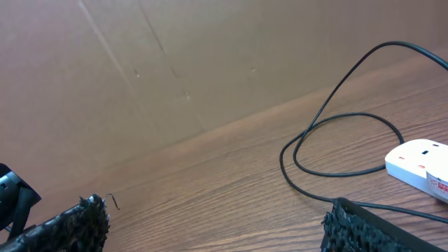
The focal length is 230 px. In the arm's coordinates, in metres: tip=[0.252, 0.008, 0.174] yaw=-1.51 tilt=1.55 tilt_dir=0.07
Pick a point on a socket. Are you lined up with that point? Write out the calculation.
Socket: at (420, 162)
Going straight down, the gripper lands: below the picture
Error right in the picture ≈ 0.178 m
Error up in the picture ≈ 0.147 m
Picture right, in the arm's axes = (cos(yaw), sin(yaw)) = (cos(-1.51), sin(-1.51)) = (0.061, -0.998)
Picture up, in the arm's axes = (-sin(yaw), cos(yaw)) = (0.998, 0.061)
Move = error right × picture right + error up × picture up = 0.178 × (0.061, -0.998) + 0.147 × (0.998, 0.061) = (0.158, -0.169) m
Goal = tip + move = (0.252, 0.008) + (0.158, -0.169) = (0.410, -0.161) m
Distance to move = √(0.158² + (-0.169)²) = 0.231 m
Lined up (within 0.02 m)? 0.231 ≥ 0.02, so no
